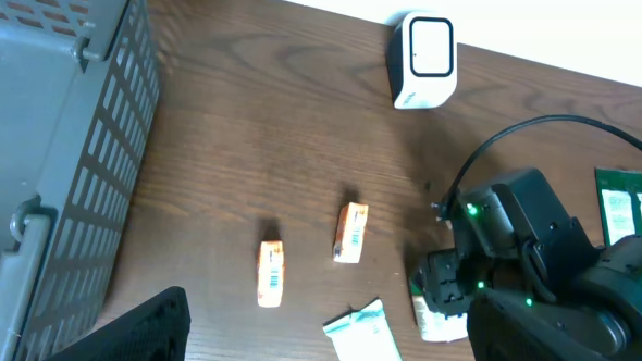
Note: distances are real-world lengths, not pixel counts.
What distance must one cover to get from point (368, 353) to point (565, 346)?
43.3cm

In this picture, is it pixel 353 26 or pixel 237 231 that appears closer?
pixel 237 231

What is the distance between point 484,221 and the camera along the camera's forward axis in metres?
0.288

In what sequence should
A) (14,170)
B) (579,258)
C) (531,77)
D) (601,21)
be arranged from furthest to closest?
(531,77)
(601,21)
(14,170)
(579,258)

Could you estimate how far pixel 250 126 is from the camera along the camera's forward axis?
50.1 cm

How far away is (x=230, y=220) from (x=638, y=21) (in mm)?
677

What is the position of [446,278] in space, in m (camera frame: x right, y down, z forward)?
(0.133, 0.104, 0.370)

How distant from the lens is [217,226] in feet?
1.514

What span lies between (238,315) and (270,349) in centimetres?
5.8

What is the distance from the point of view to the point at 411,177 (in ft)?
1.779

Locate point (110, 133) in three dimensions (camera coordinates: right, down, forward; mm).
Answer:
(-173, -39, 291)

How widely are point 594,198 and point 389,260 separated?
0.414 metres

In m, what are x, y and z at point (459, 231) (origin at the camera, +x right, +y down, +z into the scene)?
(0.148, 0.054, 0.374)

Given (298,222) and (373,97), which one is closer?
(298,222)

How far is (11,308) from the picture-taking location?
19.8 centimetres

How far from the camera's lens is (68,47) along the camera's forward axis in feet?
1.514

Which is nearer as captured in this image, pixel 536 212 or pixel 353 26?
pixel 536 212

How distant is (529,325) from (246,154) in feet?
1.474

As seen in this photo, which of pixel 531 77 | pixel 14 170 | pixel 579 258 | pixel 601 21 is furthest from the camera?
pixel 531 77

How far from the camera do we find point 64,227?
23.5 centimetres

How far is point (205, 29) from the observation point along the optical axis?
0.518 metres

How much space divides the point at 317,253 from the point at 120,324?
1.378 ft

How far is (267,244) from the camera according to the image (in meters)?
0.420
